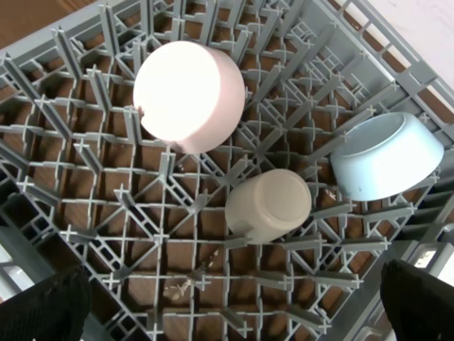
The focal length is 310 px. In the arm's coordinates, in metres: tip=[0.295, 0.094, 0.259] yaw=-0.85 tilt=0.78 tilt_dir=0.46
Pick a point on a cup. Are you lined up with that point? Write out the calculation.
Cup: at (189, 88)
Where the gripper would land if lowered straight down: (169, 266)
Error right in the picture ≈ 0.000 m
Error up in the picture ≈ 0.161 m
Picture right, in the arm's axes = (cos(yaw), sin(yaw)) = (cos(-0.85), sin(-0.85)) = (0.660, -0.751)
Picture up, in the arm's axes = (-sin(yaw), cos(yaw)) = (0.751, 0.660)
Move = error right × picture right + error up × picture up = 0.000 × (0.660, -0.751) + 0.161 × (0.751, 0.660) = (0.121, 0.106) m
Goal = tip + move = (0.295, 0.094) + (0.121, 0.106) = (0.416, 0.200) m
Distance to move = √(0.121² + 0.106²) = 0.161 m
Lined up (within 0.02 m)? 0.161 ≥ 0.02, so no
